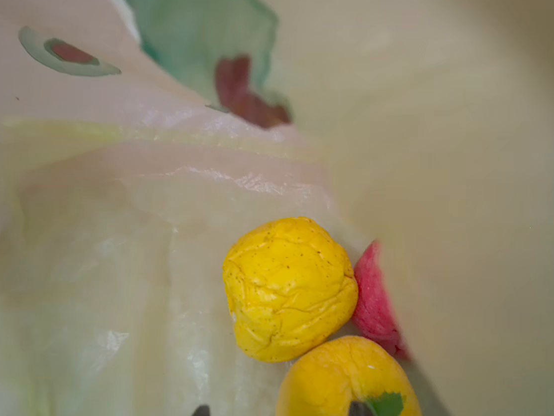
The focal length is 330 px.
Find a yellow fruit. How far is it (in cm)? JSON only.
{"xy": [286, 268], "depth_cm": 16.0}
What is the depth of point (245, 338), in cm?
16.6
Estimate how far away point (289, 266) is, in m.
0.161
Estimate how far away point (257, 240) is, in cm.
17.2
